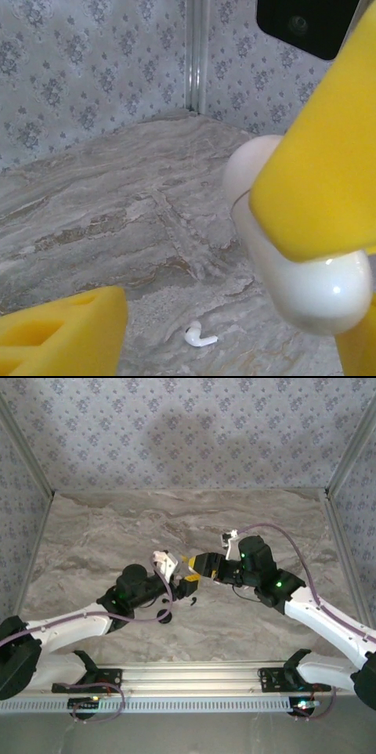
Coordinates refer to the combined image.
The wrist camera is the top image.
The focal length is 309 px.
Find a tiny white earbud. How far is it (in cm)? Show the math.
Position in the image: (193, 338)
Edge pixels: (188, 327), (209, 345)
Size in pixels = sqrt((209 - 188)^2 + (345 - 327)^2) = 28 px
Actual size: about 2.6 cm
Depth = focal length * actual size / size in pixels = 309 * 2.6 / 28 = 28.7 cm
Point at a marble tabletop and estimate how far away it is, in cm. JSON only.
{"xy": [87, 219], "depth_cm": 42.3}
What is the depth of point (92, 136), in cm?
64.3
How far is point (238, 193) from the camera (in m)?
0.063
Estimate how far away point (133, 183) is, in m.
0.506
